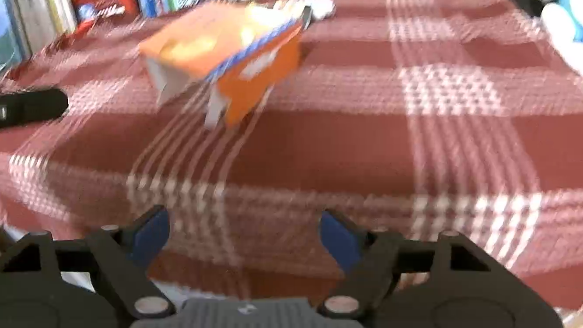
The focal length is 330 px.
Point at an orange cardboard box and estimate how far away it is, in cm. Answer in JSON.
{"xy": [238, 48], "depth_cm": 25.6}
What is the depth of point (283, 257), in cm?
21.6
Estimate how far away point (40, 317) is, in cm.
4.5
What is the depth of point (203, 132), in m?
0.27
